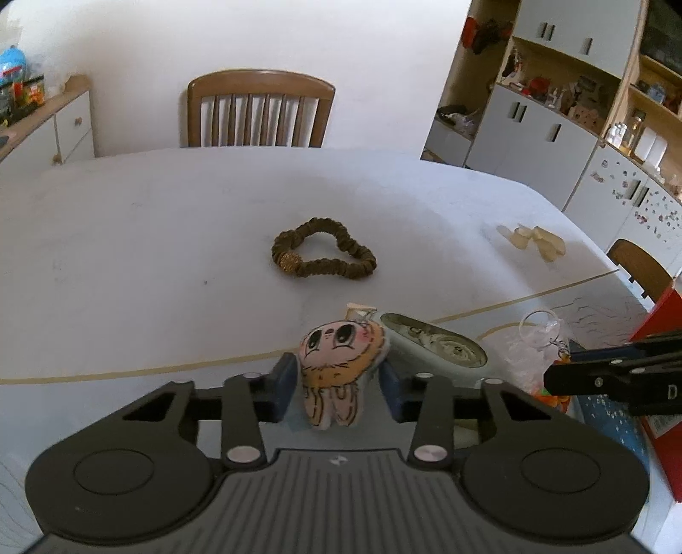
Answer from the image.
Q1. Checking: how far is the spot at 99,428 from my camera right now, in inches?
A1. Approximately 2.2 in

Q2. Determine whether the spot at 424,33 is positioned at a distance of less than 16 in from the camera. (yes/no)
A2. No

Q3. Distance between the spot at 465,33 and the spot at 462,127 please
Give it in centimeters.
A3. Approximately 98.9 cm

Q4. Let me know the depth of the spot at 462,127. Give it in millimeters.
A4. Approximately 2419 mm

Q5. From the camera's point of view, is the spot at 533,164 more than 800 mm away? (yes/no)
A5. Yes

